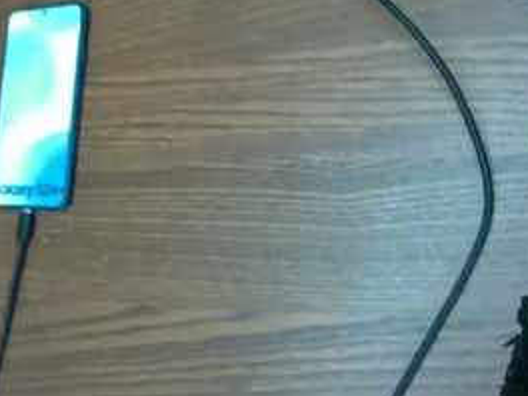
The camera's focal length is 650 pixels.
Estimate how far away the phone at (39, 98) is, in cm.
50.5
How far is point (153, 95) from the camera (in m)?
0.464
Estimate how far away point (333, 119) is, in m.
0.406
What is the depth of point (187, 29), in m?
0.463
